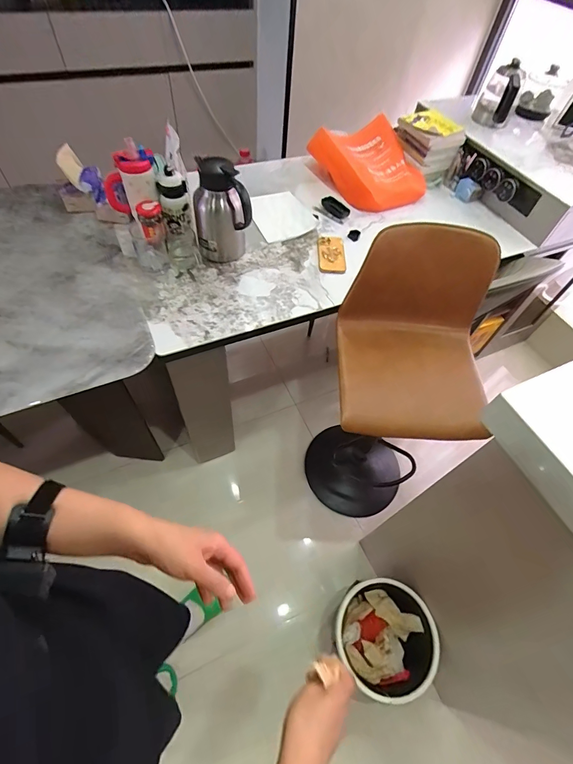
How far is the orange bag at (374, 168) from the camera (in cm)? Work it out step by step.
Edge pixels: (323, 128), (379, 212)
True size ≈ 36.6 cm
Apparent size = sqrt((379 - 323)^2 + (212 - 128)^2) = 101 px
Focal length ≈ 360 px
Distance from the camera = focal length * true size / apparent size = 360 * 36.6 / 101 = 130.5 cm
